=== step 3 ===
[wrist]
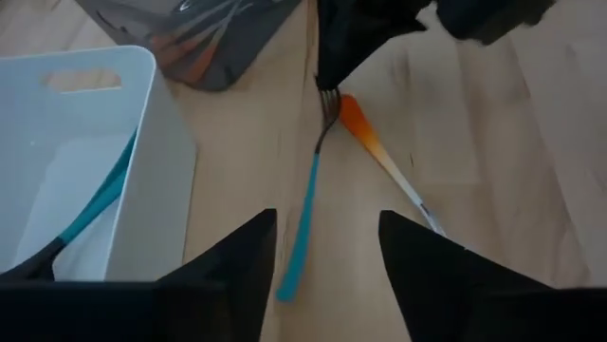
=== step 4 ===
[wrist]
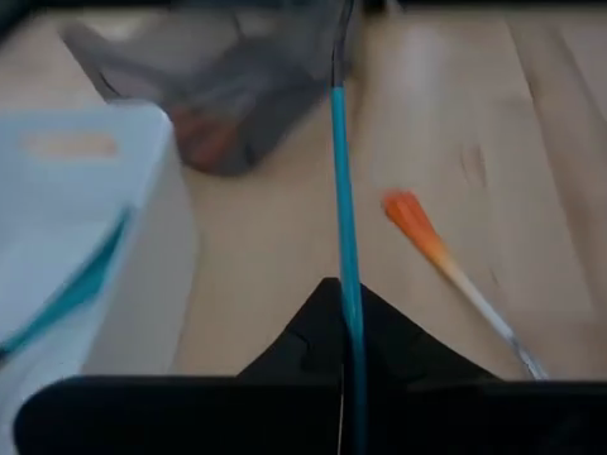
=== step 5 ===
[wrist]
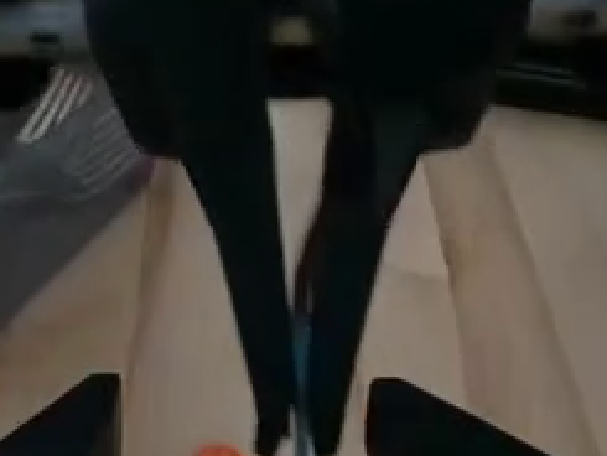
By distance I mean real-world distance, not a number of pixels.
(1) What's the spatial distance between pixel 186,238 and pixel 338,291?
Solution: about 23.3cm
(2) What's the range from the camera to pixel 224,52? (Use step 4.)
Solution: about 38.5cm
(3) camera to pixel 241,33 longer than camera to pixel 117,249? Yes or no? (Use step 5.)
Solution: no
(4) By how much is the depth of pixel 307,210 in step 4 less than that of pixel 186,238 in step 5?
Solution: 10.3cm
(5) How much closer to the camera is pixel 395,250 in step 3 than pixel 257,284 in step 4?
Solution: 13.3cm
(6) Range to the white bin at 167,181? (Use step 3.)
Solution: about 18.4cm
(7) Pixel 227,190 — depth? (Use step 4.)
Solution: about 27.3cm
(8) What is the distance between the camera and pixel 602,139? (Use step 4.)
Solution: about 28.1cm
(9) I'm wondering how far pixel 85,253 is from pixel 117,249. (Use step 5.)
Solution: about 1.4cm
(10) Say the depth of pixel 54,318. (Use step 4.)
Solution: about 19.4cm
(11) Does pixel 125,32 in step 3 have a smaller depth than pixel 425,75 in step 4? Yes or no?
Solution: yes
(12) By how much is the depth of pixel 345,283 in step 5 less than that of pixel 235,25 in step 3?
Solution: 12.4cm
